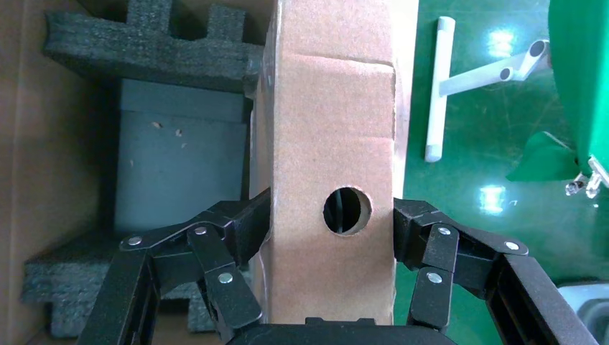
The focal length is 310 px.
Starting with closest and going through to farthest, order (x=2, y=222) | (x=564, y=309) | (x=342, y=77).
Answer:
1. (x=564, y=309)
2. (x=342, y=77)
3. (x=2, y=222)

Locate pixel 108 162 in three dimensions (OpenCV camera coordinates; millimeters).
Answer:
(-275, -19, 431)

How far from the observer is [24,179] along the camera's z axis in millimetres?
301

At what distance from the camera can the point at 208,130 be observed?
0.439 meters

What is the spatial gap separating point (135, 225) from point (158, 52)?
0.244 m

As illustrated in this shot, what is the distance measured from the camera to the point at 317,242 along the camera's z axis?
0.412ft

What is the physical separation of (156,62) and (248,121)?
154mm

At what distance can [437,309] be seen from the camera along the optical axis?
0.077 metres

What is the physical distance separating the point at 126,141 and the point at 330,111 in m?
0.386

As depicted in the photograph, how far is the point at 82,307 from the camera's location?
12.89 inches

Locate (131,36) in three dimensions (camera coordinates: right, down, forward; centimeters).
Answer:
(-16.6, -13.2, 29.3)

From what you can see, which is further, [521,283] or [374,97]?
[374,97]

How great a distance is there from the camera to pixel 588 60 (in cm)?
55.4

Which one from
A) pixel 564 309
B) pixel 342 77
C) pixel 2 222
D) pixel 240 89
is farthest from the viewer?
pixel 240 89

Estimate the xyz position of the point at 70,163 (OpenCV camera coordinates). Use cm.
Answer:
(-27.9, -1.5, 36.6)

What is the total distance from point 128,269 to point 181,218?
14.96 inches

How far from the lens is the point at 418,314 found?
76mm

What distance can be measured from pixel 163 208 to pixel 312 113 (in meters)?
0.380

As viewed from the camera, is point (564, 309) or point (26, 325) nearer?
point (564, 309)

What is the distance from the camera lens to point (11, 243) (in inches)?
11.50

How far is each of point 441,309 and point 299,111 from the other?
0.083 metres

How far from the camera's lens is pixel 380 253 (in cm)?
13.0

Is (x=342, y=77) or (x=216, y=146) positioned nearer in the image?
(x=342, y=77)
